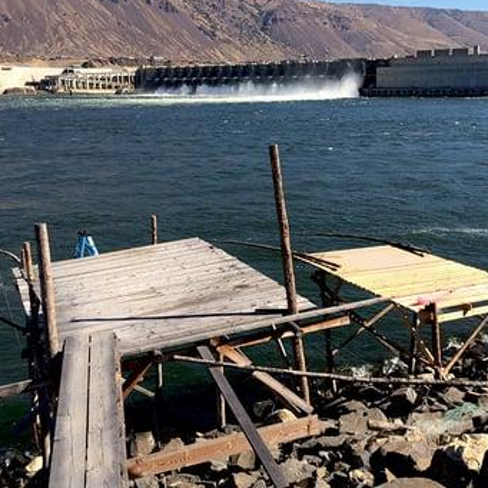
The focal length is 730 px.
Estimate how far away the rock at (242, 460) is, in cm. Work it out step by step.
Opposite edges: (228, 461), (257, 461)
Actual span ≈ 41.0 cm
Span in the image = 257 - 228 = 29 px
Depth = focal length × actual span / span in the image = 730 × 41.0 / 29 = 1032.1 cm
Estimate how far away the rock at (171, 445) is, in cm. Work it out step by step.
Opposite edges: (160, 449), (185, 444)
Actual span ≈ 40.3 cm
Span in the image = √((185 - 160)² + (449 - 444)²) = 25 px
Depth = focal length × actual span / span in the image = 730 × 40.3 / 25 = 1176.8 cm
